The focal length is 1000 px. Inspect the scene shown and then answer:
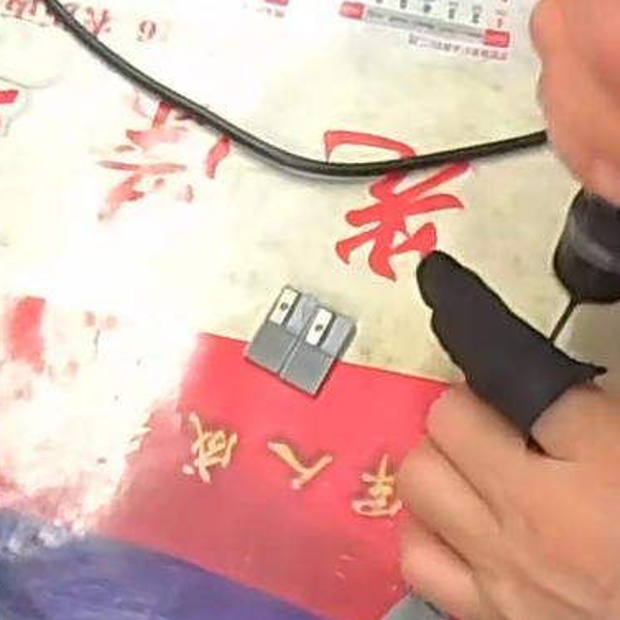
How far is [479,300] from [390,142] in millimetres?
93

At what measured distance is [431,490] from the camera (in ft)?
0.902

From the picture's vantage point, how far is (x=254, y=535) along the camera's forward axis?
1.006 ft

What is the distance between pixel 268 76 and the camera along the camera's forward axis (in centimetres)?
35.6

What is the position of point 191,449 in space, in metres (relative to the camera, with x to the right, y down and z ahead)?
(-0.037, 0.044, 0.314)

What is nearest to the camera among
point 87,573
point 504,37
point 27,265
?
point 87,573

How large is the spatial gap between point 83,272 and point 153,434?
0.060 meters

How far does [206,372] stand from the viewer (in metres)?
0.321

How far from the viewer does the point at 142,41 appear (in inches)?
14.16

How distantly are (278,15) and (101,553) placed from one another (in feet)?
0.652

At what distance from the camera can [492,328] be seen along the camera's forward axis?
26.9cm

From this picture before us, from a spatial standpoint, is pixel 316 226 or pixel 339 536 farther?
pixel 316 226

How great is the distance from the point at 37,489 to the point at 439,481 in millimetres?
124

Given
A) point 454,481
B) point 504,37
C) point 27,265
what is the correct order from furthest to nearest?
point 504,37, point 27,265, point 454,481

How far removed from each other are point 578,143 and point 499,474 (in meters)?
0.090

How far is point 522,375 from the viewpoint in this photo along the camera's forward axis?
0.843 ft

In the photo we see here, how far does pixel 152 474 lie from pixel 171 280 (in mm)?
65

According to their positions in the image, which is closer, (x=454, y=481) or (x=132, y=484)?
(x=454, y=481)

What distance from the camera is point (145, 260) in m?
0.334

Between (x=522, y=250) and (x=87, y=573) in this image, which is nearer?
(x=87, y=573)

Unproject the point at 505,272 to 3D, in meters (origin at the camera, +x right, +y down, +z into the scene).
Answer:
(0.066, -0.013, 0.337)

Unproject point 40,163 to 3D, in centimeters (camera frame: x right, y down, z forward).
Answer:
(-9.2, -5.0, 34.4)

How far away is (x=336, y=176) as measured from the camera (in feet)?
1.123
